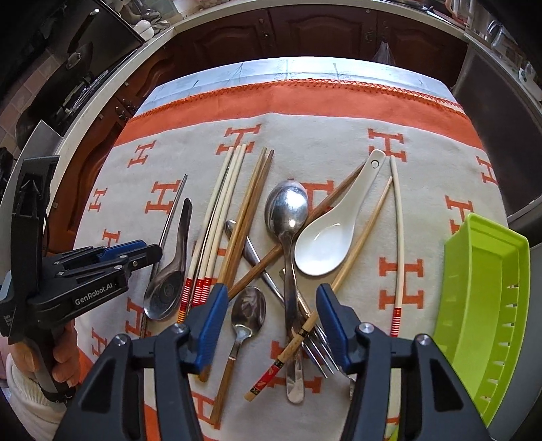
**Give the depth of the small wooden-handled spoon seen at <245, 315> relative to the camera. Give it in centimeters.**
I'd estimate 15.9 cm.

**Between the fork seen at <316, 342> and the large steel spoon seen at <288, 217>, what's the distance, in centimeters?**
Somewhere around 10.7 cm.

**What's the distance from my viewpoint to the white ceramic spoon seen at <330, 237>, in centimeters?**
Its depth is about 17.0 cm.

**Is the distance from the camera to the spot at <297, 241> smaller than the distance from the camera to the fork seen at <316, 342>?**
no

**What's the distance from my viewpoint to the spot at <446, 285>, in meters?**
Depth: 0.129 m.

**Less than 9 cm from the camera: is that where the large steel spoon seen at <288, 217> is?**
no

